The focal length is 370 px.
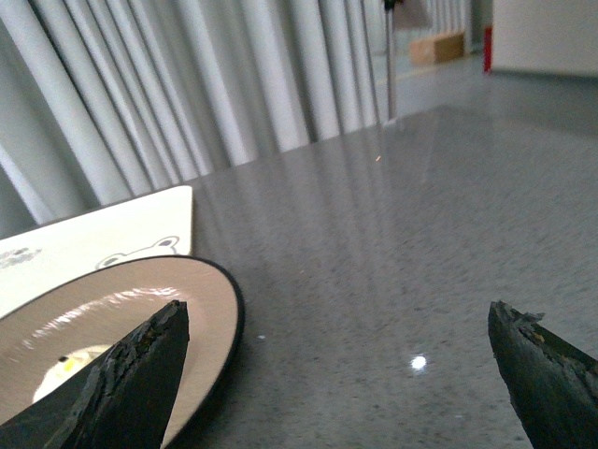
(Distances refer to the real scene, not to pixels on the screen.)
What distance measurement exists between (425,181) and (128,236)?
0.395m

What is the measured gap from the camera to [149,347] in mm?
78

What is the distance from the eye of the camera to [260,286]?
34.1 cm

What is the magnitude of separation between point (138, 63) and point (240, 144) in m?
0.207

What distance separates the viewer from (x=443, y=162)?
0.485m

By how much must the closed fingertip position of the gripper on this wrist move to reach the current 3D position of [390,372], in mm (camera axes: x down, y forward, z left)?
(66, 129, -48)

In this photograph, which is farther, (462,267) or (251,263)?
(251,263)

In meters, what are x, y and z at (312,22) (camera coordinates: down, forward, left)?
(-0.344, 0.617, -0.022)

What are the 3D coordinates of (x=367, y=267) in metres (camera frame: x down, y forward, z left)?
(0.033, 0.327, -0.060)

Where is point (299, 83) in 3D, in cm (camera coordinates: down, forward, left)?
(-26.6, 67.9, 0.0)

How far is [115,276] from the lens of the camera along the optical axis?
320 mm

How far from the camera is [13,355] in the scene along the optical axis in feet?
0.895

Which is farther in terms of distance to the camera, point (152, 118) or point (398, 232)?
point (152, 118)

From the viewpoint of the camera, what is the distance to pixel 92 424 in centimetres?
6.2

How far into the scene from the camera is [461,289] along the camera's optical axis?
276 mm

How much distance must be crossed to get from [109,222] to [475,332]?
528mm

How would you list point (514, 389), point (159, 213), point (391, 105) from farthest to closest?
point (391, 105)
point (159, 213)
point (514, 389)

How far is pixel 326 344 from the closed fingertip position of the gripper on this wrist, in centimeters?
17.1

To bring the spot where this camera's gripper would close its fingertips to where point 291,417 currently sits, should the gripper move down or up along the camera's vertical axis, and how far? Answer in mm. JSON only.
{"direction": "down", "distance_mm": 89}

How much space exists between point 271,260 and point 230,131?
0.380 metres

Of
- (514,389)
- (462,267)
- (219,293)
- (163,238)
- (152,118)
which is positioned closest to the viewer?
(514,389)

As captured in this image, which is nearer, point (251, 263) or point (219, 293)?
point (219, 293)

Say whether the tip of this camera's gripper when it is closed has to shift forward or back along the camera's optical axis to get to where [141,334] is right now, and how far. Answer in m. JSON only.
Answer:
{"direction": "back", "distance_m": 0.019}

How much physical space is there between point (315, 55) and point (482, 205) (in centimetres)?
41.8

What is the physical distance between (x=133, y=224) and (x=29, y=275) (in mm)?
141

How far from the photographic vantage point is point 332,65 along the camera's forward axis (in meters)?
0.665

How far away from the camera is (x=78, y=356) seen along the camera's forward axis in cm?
21.8
